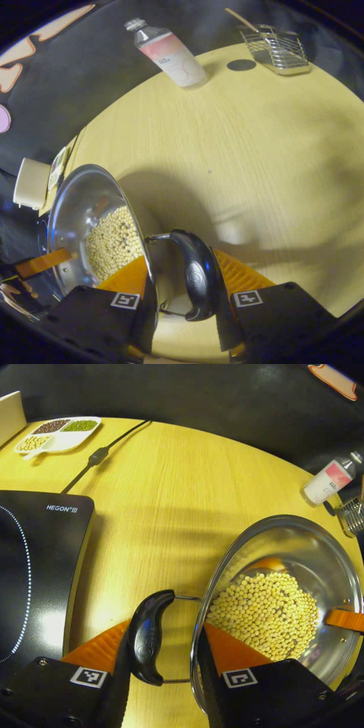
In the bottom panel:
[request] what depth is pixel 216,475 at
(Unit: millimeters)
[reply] It's roughly 277 millimeters from the lens.
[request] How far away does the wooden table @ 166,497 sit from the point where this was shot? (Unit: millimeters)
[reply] The wooden table @ 166,497 sits about 233 millimeters away.
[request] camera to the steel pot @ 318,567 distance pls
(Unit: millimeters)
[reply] 202 millimeters.
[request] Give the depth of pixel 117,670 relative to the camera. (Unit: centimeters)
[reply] The camera is 7.3 centimeters from pixel 117,670.
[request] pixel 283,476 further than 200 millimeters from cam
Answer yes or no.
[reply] yes
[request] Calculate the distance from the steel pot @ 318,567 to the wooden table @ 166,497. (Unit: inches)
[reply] Looks like 9.1 inches.
